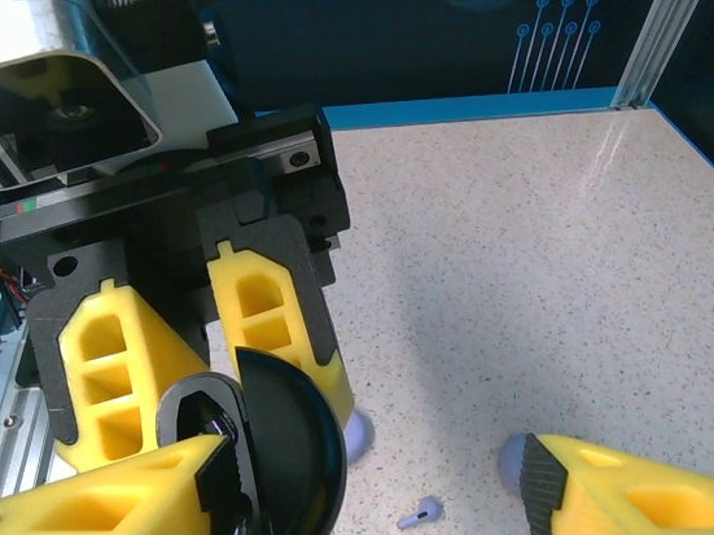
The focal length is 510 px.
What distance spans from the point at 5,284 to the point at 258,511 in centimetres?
48.6

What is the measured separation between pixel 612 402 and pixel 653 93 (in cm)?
59.1

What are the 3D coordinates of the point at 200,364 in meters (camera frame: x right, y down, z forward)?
(-0.047, 0.029, 0.153)

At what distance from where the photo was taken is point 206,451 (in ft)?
0.271

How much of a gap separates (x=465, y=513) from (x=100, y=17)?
38.1 centimetres

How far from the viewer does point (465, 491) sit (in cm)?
38.0

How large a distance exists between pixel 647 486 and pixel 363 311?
42.4 cm

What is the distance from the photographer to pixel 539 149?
2.209 ft

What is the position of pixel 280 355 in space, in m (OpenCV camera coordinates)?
(-0.018, 0.021, 0.123)

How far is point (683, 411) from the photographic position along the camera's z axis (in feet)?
1.396

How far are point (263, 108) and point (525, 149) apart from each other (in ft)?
1.225

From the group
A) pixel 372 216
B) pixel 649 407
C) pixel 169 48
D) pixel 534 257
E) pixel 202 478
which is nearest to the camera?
pixel 202 478

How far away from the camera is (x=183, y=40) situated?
9.9 centimetres

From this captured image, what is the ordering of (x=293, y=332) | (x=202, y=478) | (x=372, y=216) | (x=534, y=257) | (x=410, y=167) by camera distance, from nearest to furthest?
1. (x=202, y=478)
2. (x=293, y=332)
3. (x=534, y=257)
4. (x=372, y=216)
5. (x=410, y=167)

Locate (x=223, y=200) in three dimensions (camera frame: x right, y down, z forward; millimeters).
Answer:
(-34, -17, 133)

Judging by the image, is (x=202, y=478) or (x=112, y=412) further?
(x=112, y=412)

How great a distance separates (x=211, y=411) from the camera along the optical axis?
10.9 centimetres

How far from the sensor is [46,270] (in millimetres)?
141

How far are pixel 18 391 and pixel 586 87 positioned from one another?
2.789 feet

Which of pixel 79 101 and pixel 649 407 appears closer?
pixel 79 101

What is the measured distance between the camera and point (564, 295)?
1.668 ft

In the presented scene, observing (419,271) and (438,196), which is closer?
(419,271)

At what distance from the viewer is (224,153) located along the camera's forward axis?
0.145 meters
